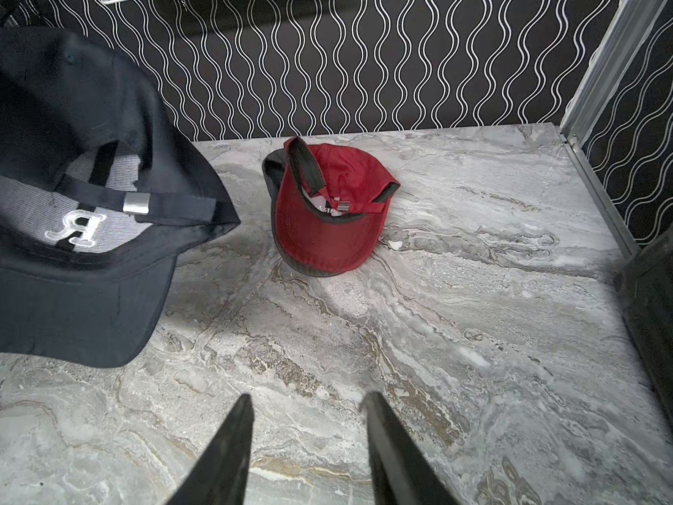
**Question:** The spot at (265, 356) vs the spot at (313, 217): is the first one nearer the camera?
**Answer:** yep

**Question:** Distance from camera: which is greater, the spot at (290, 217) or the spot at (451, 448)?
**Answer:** I think the spot at (290, 217).

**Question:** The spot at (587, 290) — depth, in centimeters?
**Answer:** I'd estimate 39.4 cm.

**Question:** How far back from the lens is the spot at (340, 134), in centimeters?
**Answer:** About 70.5 cm.

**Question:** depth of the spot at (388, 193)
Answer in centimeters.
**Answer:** The depth is 45.4 cm.

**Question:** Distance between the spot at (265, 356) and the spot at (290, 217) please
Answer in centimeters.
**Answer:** They're about 19.3 cm apart.

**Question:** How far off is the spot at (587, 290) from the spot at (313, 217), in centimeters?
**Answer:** 37.9 cm or so.

